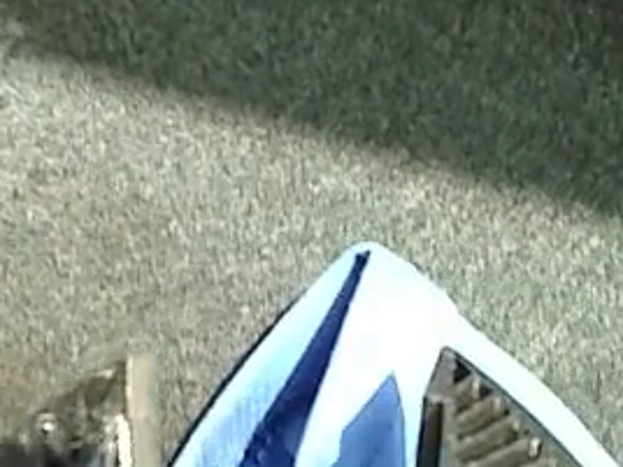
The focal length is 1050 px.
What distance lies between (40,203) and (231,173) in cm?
3.0

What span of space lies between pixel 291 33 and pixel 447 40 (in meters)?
0.025

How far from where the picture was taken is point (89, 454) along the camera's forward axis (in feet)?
0.378

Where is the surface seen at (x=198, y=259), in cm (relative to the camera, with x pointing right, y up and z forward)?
(-1.8, -0.4, 16.5)

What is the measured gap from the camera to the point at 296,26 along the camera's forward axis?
165 mm

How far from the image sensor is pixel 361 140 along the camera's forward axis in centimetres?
16.7

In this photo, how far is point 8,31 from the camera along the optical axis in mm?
157

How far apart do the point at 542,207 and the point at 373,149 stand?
29 millimetres

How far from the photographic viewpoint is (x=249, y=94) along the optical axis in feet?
0.539

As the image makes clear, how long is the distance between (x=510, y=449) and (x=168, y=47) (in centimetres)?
8.3

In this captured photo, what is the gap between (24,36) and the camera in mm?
158

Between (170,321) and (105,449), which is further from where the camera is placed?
(170,321)

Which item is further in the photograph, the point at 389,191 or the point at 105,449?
the point at 389,191

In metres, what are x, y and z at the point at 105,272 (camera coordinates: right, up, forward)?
(-0.032, -0.006, 0.162)

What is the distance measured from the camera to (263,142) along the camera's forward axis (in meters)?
0.165

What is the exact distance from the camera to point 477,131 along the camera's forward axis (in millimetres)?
170

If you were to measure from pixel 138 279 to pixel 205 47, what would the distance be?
0.038 m

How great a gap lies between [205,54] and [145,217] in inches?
1.06

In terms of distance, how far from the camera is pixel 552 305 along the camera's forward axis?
17.4cm

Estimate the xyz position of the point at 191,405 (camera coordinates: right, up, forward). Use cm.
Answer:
(-1.9, -2.7, 16.3)
